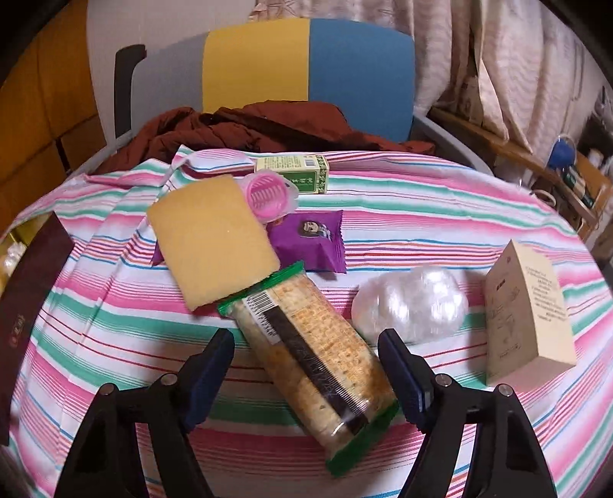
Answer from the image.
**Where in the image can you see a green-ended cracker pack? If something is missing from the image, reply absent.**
[314, 345]

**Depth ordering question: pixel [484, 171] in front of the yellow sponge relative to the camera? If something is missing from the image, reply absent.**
No.

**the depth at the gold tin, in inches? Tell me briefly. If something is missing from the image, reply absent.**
absent

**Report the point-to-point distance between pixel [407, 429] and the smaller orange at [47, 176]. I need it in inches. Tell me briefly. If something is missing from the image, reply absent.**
absent

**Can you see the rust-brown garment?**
Yes.

